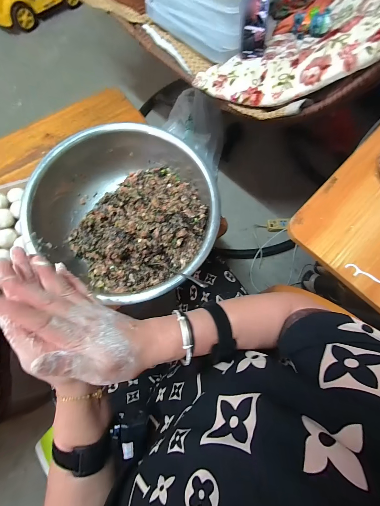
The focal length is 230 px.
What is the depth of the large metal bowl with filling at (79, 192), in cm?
50.8
